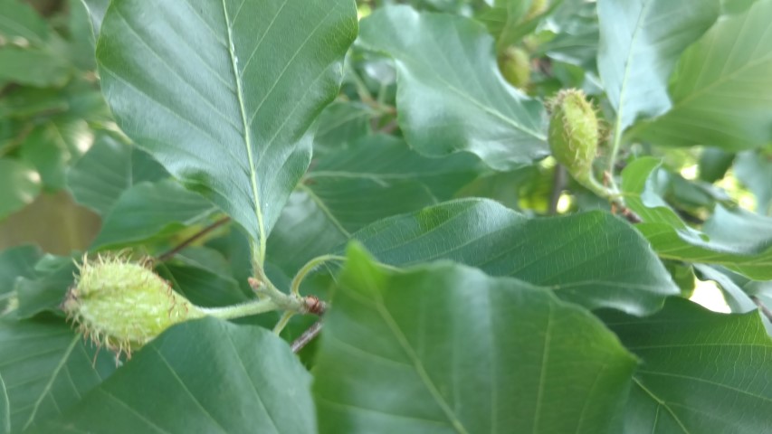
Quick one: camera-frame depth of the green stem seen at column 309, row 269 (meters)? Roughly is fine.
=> Approx. 0.18 meters
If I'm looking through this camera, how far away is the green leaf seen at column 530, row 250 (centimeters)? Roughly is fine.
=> Approx. 17 centimeters
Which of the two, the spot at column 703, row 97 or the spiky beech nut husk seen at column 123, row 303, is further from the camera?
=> The spot at column 703, row 97
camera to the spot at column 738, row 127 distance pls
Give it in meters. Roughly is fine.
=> Approx. 0.24 meters
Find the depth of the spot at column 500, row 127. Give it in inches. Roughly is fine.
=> Approx. 9 inches
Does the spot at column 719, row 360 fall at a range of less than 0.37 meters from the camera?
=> Yes
